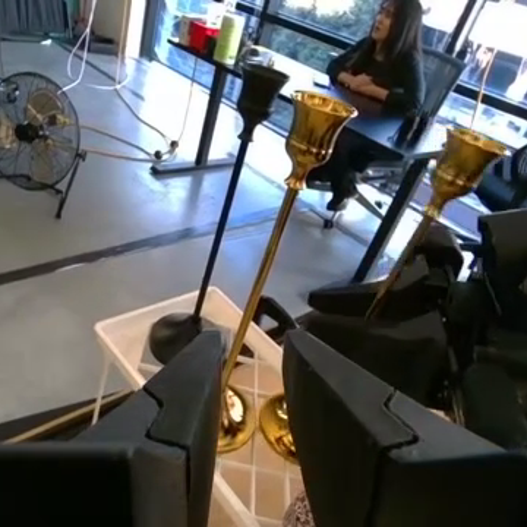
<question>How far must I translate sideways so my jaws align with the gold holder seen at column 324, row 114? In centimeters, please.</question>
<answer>Right: 4.5cm.</answer>
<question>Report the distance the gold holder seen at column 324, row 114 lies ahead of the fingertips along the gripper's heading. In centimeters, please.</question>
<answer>14.0cm.</answer>
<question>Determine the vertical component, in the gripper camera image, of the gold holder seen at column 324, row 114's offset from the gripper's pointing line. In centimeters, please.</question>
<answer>Up: 4.7cm.</answer>
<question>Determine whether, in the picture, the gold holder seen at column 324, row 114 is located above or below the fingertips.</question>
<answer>Above.</answer>
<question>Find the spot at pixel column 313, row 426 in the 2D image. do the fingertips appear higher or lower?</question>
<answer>Higher.</answer>
